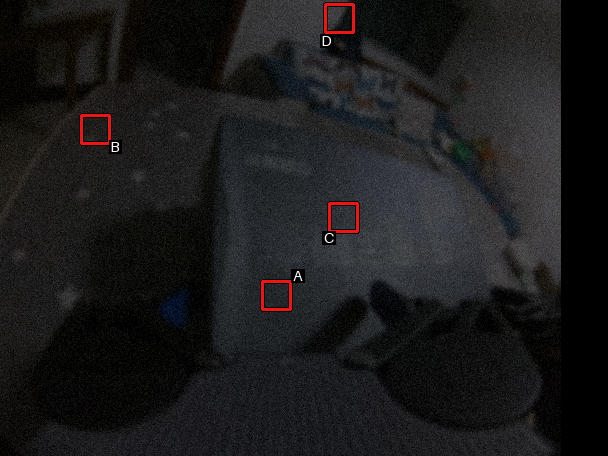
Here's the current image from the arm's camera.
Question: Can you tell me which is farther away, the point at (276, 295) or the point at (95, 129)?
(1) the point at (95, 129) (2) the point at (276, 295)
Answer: (1) the point at (95, 129)

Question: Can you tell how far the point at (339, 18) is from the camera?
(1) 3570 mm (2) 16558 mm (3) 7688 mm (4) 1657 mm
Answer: (4) 1657 mm

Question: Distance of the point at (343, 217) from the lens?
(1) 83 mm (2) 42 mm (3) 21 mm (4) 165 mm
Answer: (4) 165 mm

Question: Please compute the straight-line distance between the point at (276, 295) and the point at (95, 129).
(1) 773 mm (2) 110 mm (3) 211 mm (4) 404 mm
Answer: (4) 404 mm

